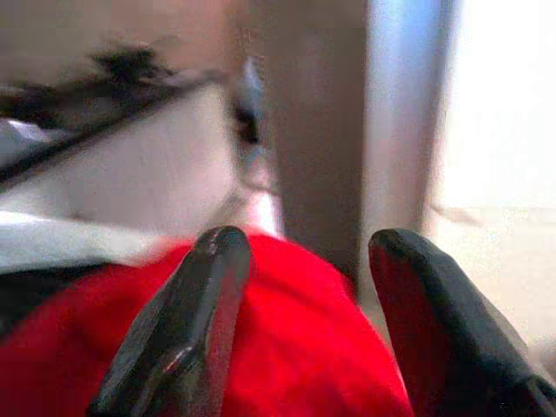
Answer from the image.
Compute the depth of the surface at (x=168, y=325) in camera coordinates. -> ~6.2 centimetres
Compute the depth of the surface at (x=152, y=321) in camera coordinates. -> ~6.3 centimetres
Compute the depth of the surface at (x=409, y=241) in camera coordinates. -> ~8.6 centimetres
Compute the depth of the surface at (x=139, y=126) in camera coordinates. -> ~87.0 centimetres
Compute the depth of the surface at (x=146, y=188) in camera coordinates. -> ~89.7 centimetres
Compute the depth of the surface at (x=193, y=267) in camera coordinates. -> ~7.4 centimetres
